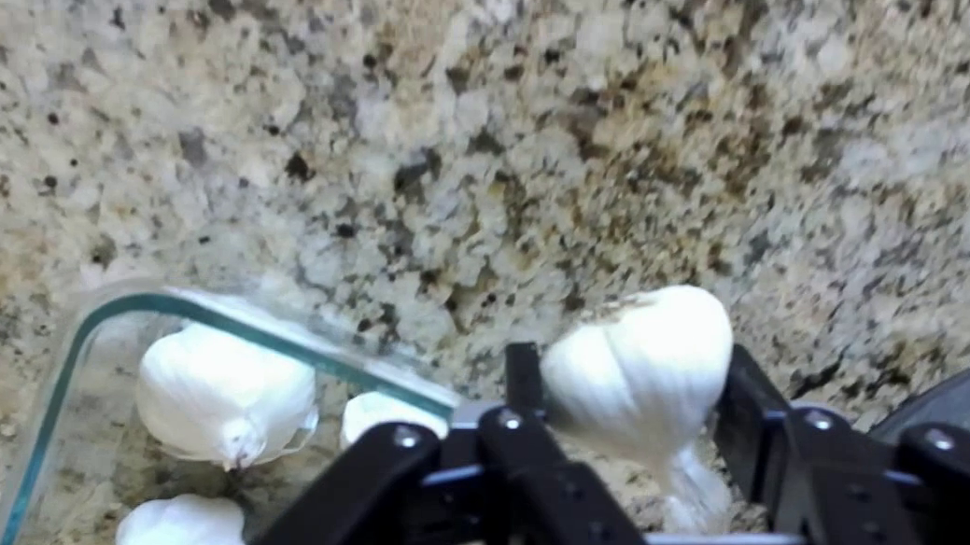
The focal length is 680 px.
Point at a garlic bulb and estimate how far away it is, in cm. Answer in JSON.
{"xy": [226, 393], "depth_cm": 23.6}
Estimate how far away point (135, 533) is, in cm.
26.1
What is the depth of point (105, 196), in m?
0.248
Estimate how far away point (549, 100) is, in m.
0.258
